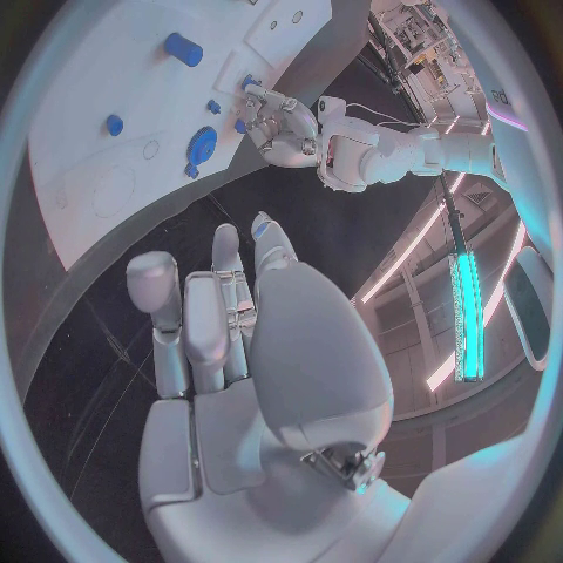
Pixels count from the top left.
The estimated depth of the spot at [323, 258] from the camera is 116.3 centimeters.
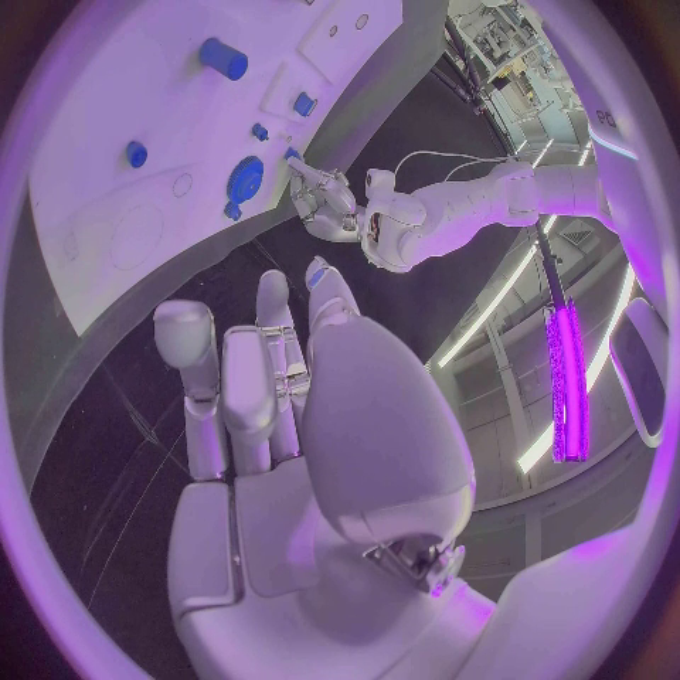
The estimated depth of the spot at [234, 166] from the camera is 18.4 centimeters.
